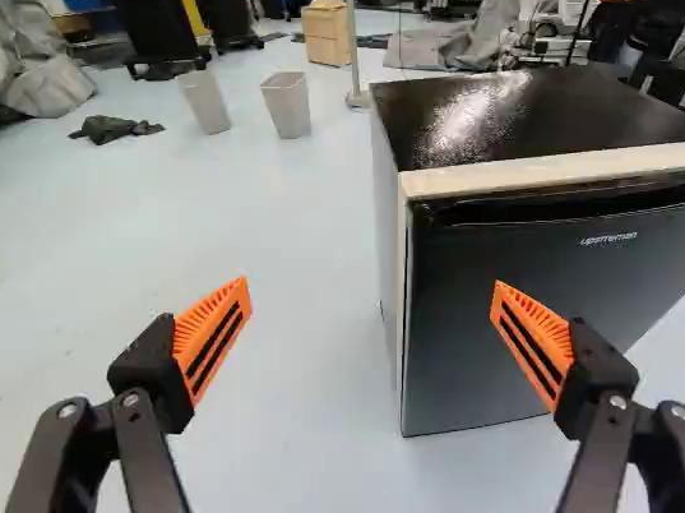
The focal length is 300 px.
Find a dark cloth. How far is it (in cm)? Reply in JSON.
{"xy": [114, 129], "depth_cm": 231.4}
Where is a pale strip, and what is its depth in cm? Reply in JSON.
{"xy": [567, 171], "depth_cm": 35.3}
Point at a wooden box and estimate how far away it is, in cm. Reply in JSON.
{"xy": [328, 31], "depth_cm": 314.9}
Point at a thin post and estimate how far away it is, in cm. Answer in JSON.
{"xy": [353, 41], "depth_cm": 225.1}
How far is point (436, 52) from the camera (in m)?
3.530
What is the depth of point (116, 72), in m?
3.956
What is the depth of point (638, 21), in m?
2.013
